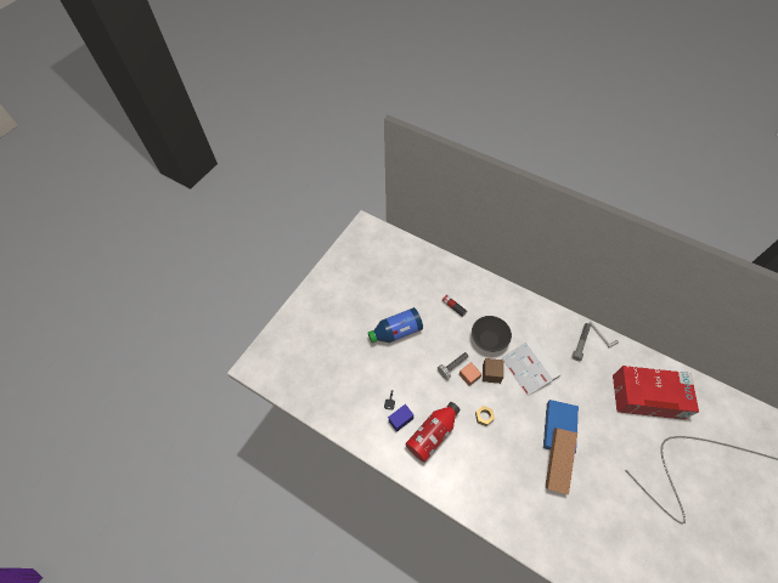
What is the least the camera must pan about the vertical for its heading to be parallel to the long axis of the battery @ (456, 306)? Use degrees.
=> 45
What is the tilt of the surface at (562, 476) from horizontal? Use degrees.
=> 18
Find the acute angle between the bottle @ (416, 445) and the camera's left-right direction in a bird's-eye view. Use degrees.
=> 47
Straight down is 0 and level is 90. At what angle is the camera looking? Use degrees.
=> 30
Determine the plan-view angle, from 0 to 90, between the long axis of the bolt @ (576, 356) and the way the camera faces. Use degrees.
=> 27
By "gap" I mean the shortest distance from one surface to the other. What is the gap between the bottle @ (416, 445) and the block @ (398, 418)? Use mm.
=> 27
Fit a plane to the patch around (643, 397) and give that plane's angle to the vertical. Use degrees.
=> 90
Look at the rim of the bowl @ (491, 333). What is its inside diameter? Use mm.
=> 94
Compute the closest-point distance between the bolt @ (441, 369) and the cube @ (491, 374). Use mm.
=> 38
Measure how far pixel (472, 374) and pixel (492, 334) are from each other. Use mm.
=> 137
